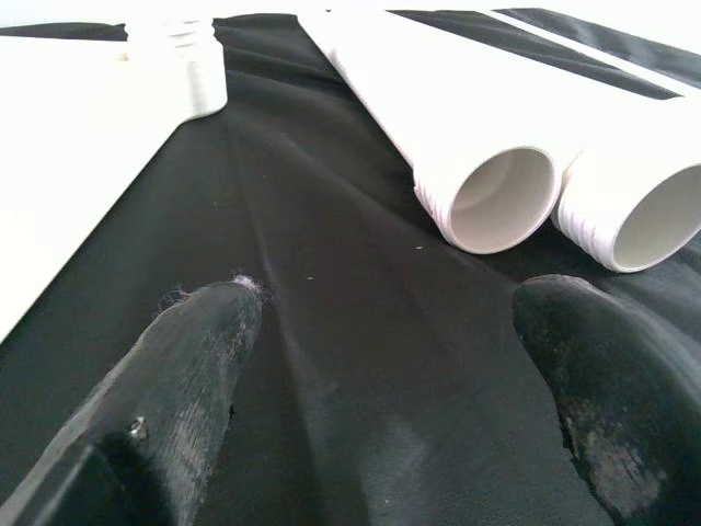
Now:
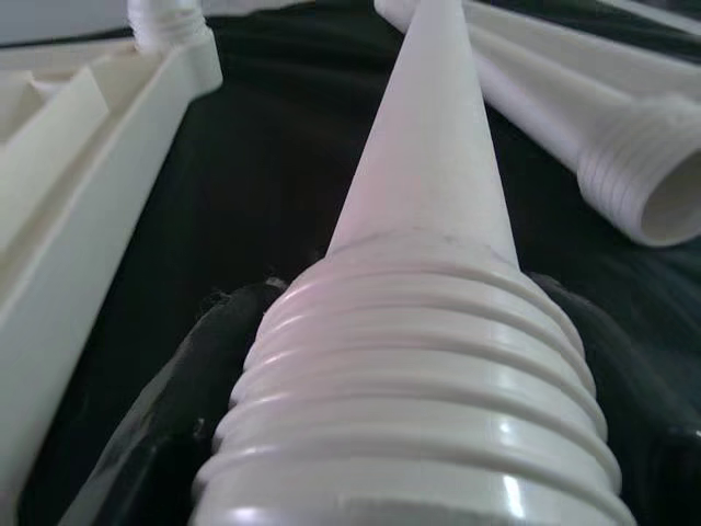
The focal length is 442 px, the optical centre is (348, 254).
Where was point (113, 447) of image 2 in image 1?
on the gripper
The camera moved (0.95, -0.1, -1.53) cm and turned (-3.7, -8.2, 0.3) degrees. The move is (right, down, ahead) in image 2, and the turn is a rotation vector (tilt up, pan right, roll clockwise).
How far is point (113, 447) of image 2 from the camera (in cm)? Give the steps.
In image 1: it moves with the camera, so can't triangulate
Estimated depth ≈ 5.9 cm
